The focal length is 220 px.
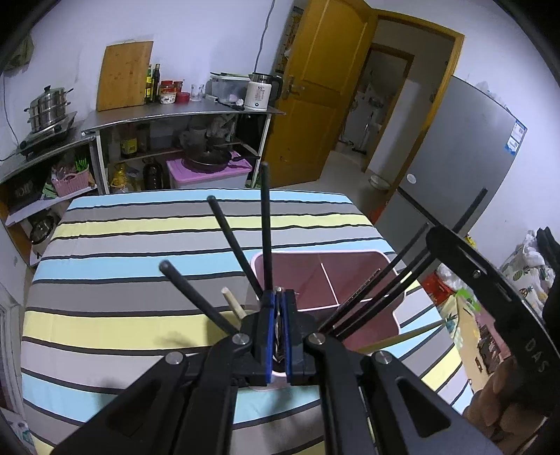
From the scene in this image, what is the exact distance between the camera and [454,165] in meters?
0.752

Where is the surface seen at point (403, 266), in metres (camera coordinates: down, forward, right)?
(0.058, 0.418, 0.280)

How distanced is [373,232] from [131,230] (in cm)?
52.5

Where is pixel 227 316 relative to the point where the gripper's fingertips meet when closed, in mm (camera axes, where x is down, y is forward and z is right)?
(65, 133, -64)

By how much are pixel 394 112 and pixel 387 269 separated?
302.6cm

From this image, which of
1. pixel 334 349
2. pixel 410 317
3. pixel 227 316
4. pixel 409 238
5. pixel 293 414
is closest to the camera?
pixel 334 349

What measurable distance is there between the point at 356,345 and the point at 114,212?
18.93 inches

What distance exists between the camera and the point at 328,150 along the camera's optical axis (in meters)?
1.982

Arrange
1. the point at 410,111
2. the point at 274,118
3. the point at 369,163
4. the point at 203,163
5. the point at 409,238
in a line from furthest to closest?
the point at 369,163
the point at 410,111
the point at 274,118
the point at 203,163
the point at 409,238

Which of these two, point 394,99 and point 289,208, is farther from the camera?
point 394,99

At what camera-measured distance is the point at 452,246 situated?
0.287 feet

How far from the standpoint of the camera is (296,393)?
0.694ft

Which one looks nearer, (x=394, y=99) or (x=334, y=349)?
(x=334, y=349)

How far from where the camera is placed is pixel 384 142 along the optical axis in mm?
2481

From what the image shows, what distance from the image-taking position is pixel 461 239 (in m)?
0.084

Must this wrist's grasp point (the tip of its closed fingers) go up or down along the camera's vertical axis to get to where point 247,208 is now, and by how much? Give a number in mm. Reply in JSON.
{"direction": "up", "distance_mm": 103}

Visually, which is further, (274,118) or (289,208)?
(274,118)

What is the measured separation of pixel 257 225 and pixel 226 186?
3.395ft

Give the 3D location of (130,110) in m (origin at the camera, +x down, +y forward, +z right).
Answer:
(-0.710, 0.807, -0.800)

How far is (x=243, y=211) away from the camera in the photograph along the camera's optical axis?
43.8cm

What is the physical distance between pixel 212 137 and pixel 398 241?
139.4 centimetres

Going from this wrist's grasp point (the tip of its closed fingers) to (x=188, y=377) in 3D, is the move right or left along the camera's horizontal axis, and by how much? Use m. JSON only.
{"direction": "left", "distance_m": 0.030}

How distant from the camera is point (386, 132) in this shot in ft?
7.881

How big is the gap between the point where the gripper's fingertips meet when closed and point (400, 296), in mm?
141

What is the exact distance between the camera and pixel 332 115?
162.7cm

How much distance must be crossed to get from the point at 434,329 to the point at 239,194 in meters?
0.511

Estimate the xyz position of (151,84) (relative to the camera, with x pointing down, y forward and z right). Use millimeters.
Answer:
(-947, 884, -767)
